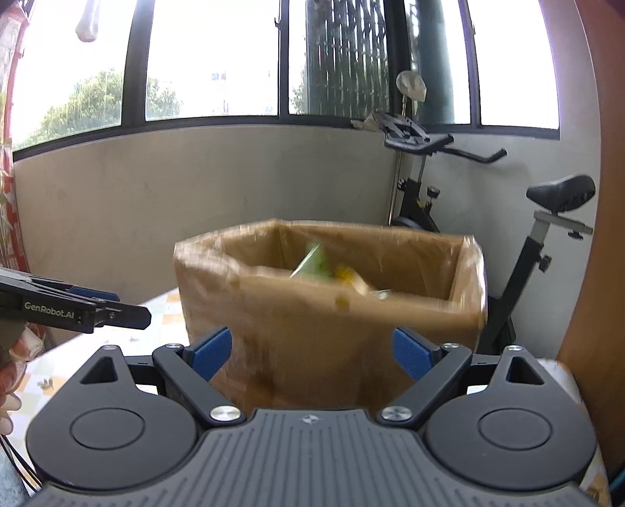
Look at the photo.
**Which of the spot at (523,204) or the spot at (166,330) is the shorter distance from the camera?**
the spot at (166,330)

**Can you tell how far the spot at (202,72) is from the camera? Use mm.**
1116 millimetres

**How far does the spot at (494,238) lie from the point of view of this shot? Use mm.**
1068 millimetres

**Taking depth into account, what's the distance between the spot at (166,330) and the spot at (341,157)? Use mm.**
1152 millimetres

**Say how far the spot at (523,204) is from the spot at (494,238). Use mm.**
207 millimetres

